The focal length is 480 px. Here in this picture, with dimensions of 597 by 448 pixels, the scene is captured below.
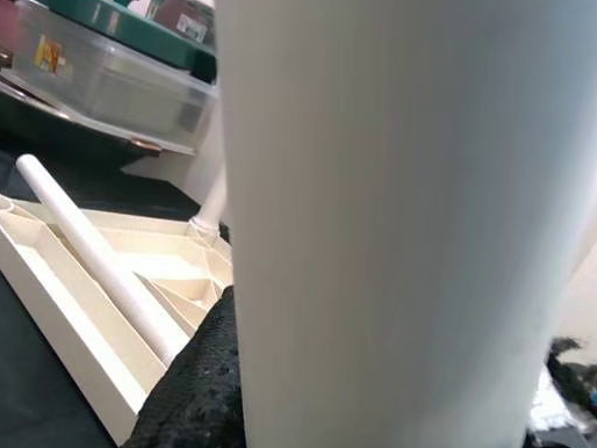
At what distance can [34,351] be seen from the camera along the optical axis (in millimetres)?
392

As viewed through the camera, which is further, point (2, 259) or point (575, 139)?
point (2, 259)

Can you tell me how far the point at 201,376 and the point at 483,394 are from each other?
0.039 metres

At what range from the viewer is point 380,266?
0.055 m

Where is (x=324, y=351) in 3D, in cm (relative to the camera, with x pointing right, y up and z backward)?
(0.3, -1.7, -6.1)

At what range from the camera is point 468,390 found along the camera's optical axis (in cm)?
6.2

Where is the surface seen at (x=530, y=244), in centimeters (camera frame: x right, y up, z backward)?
(2.7, -0.2, -5.4)

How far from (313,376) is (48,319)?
0.419 metres

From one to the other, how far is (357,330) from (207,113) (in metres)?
0.957

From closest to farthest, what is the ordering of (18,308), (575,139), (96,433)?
(575,139)
(96,433)
(18,308)

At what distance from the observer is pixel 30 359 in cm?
38.0

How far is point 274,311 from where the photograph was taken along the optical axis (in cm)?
6.2

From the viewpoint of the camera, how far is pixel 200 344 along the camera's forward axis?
2.77 inches

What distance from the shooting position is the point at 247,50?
52mm

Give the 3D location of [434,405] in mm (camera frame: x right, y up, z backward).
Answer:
(18, -25, -62)

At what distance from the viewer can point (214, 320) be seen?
76mm

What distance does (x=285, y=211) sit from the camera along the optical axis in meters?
0.056

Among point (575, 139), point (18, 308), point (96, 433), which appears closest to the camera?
point (575, 139)

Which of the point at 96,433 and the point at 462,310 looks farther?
the point at 96,433

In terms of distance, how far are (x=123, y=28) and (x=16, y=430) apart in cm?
57.7

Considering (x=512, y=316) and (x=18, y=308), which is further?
(x=18, y=308)

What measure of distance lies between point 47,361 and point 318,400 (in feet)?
1.295

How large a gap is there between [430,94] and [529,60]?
1.0 centimetres
